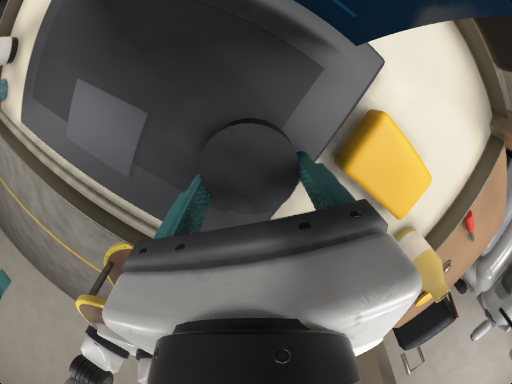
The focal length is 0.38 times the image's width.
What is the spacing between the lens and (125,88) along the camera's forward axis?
0.466ft

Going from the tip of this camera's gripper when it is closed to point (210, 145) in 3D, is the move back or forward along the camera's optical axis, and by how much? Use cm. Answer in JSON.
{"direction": "back", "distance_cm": 3.8}

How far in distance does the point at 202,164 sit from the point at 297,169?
79 mm

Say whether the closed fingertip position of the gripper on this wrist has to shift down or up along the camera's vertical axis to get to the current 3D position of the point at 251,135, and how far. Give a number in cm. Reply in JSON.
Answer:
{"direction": "up", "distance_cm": 2.5}

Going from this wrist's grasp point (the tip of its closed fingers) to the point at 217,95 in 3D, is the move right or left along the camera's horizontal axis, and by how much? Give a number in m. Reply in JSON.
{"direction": "left", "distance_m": 0.030}

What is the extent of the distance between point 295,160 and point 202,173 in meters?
0.079

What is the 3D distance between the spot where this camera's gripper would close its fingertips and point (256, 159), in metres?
0.041

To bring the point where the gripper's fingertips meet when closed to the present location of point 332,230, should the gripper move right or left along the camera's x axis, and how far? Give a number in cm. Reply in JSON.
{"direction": "right", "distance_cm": 3.1}

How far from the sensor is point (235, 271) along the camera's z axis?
5.6cm

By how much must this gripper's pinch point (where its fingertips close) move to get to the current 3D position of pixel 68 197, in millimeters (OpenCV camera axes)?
(-270, 26, 1)

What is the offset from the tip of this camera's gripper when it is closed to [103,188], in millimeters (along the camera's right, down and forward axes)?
(-219, 13, 35)

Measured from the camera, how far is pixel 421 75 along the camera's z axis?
149 mm

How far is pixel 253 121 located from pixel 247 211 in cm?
8.2

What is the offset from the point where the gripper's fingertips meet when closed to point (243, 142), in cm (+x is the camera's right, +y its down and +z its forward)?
(-0.6, -2.0, -4.2)

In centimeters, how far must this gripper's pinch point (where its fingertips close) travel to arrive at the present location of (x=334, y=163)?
9.9

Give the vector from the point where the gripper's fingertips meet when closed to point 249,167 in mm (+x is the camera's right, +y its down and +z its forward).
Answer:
(-1, 0, -41)

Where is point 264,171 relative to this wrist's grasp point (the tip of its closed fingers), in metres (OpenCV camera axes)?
(0.010, 0.002, -0.037)

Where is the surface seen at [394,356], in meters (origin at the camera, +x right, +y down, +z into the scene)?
(3.108, 3.692, 2.354)

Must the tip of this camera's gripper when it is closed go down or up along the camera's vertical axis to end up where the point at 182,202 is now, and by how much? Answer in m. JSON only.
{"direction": "down", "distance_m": 0.026}

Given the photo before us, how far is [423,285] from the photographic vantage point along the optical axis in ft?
0.602
